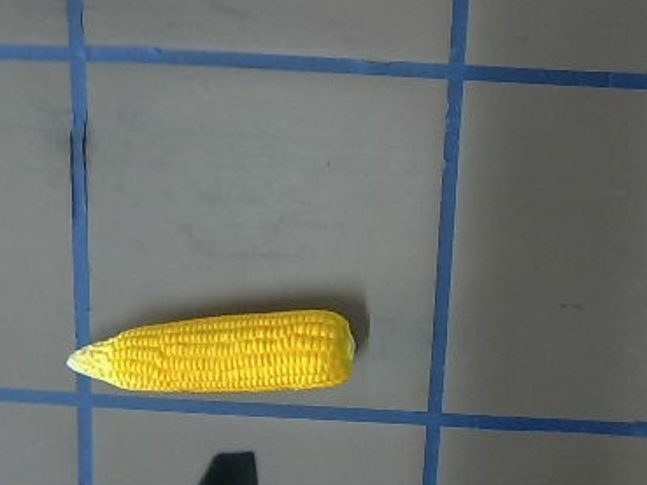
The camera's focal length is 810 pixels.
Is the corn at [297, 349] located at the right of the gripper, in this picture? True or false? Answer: false
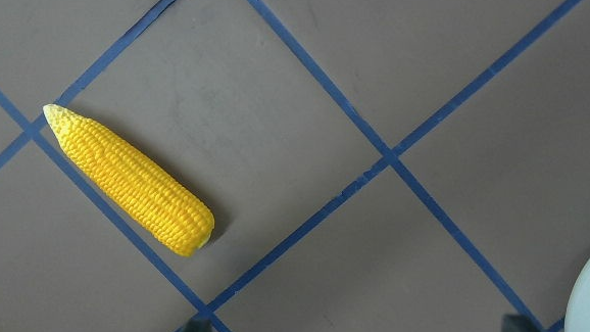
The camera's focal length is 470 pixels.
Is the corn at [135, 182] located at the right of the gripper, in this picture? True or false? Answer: false
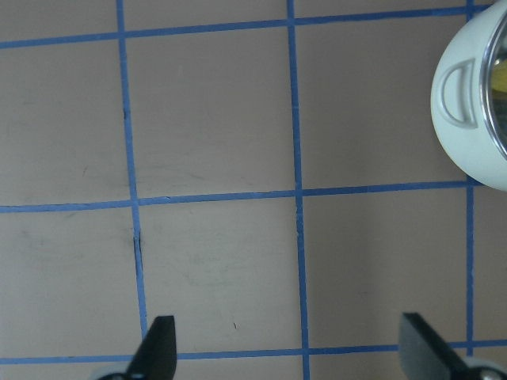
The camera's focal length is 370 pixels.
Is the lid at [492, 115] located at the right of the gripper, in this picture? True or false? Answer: true
